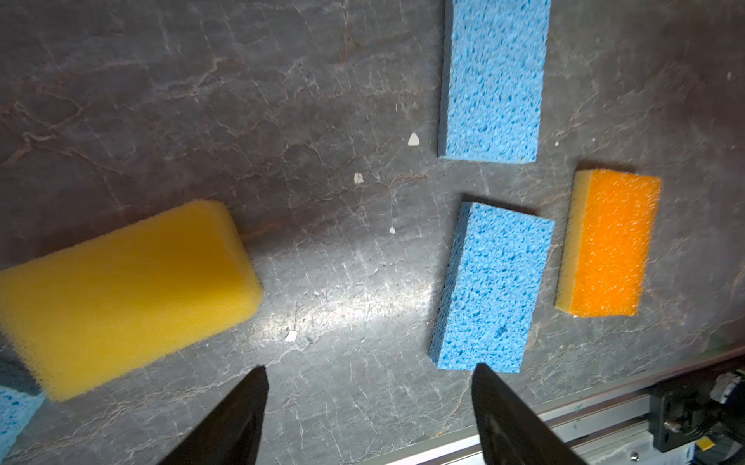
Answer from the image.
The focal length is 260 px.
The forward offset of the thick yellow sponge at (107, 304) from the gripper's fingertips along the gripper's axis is 5 cm.
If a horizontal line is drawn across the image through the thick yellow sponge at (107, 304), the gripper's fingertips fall below it.
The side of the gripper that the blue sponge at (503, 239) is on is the right.
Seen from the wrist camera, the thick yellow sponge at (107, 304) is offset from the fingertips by 14 cm to the left.
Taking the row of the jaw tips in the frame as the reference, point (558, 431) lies below it.
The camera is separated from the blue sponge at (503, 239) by 20 cm.
